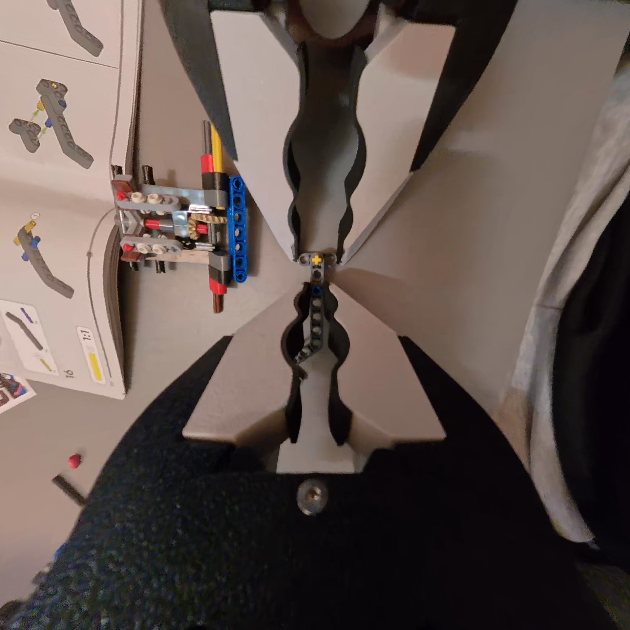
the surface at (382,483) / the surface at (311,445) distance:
15.7 centimetres
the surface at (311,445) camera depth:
19.5 centimetres
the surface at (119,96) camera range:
14.4 centimetres
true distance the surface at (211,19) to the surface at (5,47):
16.2 centimetres
